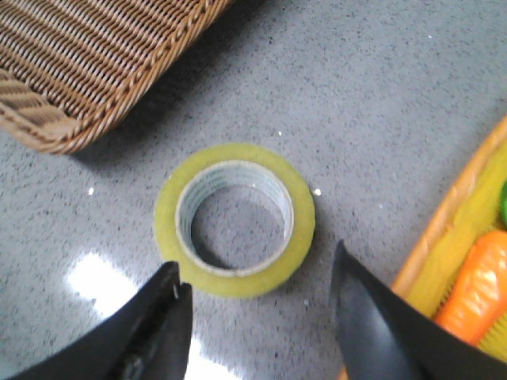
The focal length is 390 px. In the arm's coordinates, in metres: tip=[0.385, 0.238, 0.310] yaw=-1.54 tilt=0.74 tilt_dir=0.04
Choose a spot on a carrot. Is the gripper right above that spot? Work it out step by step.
Carrot: at (476, 304)
Going straight down, the gripper lands at: (262, 319)
Offset right in the image ≈ 0.139 m
Offset up in the image ≈ 0.006 m
Image right, in the arm's axes = (cos(yaw), sin(yaw)) = (cos(-1.54), sin(-1.54)) = (0.031, -1.000)
Image up, in the arm's axes = (-sin(yaw), cos(yaw)) = (1.000, 0.031)
Move = offset right × image right + offset up × image up = 0.139 × (0.031, -1.000) + 0.006 × (1.000, 0.031) = (0.010, -0.139) m
New position = tip + move = (0.385, 0.238) + (0.010, -0.139) = (0.395, 0.099) m
Distance to move = √(0.010² + (-0.139)²) = 0.139 m
Lined up (within 0.02 m)? 0.139 ≥ 0.02, so no
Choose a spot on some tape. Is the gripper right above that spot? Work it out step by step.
Tape: at (215, 168)
Going straight down, the gripper lands at: (262, 319)
Offset right in the image ≈ -0.031 m
Offset up in the image ≈ 0.100 m
Image right, in the arm's axes = (cos(yaw), sin(yaw)) = (cos(-1.54), sin(-1.54)) = (0.031, -1.000)
Image up, in the arm's axes = (-sin(yaw), cos(yaw)) = (1.000, 0.031)
Move = offset right × image right + offset up × image up = -0.031 × (0.031, -1.000) + 0.100 × (1.000, 0.031) = (0.099, 0.034) m
New position = tip + move = (0.385, 0.238) + (0.099, 0.034) = (0.484, 0.272) m
Distance to move = √(0.099² + 0.034²) = 0.105 m
Lined up (within 0.02 m)? 0.105 ≥ 0.02, so no
